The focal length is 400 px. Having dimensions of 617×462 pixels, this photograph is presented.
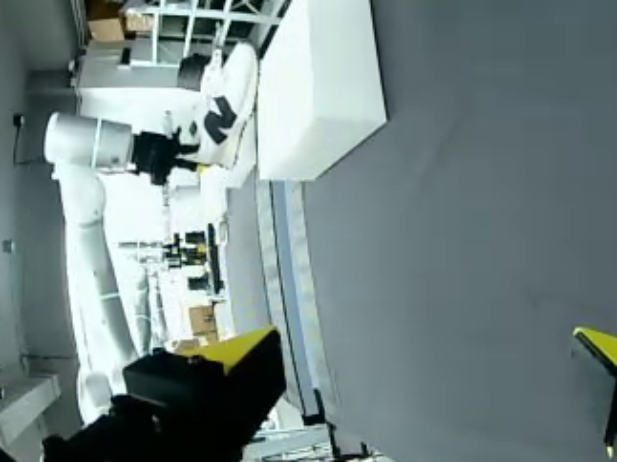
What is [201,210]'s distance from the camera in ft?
13.82

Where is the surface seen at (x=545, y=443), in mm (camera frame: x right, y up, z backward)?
(268, -279, -385)

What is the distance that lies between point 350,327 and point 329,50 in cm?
57.9

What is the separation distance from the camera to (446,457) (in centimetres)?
58.7

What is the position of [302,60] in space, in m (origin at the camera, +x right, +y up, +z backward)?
(-0.022, 0.295, -0.662)

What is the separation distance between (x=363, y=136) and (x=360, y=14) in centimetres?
24.2

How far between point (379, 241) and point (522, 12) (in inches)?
18.33

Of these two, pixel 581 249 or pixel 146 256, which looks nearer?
pixel 581 249

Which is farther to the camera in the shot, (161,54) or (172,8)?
(161,54)

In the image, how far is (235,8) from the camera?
401.7 cm

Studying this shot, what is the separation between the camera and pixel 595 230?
31.7 cm

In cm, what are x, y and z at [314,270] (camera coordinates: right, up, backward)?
(1.3, -10.3, -107.0)

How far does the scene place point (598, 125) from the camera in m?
0.30

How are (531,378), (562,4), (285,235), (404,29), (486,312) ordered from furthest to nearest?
(285,235)
(404,29)
(486,312)
(531,378)
(562,4)

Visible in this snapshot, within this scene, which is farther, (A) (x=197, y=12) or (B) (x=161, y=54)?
(B) (x=161, y=54)

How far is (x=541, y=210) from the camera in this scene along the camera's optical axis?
0.38m

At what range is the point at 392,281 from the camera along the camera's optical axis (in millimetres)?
697

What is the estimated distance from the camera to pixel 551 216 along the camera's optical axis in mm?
369

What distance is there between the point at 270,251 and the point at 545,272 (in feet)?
4.02

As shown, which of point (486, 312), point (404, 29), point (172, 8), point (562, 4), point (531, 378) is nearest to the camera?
point (562, 4)

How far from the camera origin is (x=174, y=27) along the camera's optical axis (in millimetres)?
4446

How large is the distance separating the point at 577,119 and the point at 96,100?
539.9 centimetres

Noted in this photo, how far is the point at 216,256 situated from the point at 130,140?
10.586 feet
